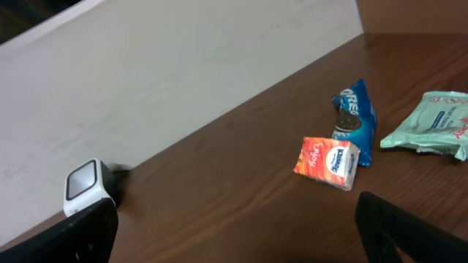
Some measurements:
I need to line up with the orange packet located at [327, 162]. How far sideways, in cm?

Maybe 11.3 centimeters to the right.

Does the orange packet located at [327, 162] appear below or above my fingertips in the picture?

In the picture, the orange packet located at [327, 162] is above the fingertips.

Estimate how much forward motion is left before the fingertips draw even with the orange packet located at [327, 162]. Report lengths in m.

The orange packet located at [327, 162]: 0.171 meters.

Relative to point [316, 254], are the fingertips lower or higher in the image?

In the image, the fingertips appear higher than point [316, 254].

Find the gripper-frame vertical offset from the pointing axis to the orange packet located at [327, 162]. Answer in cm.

The gripper should go 8.1 centimeters down.

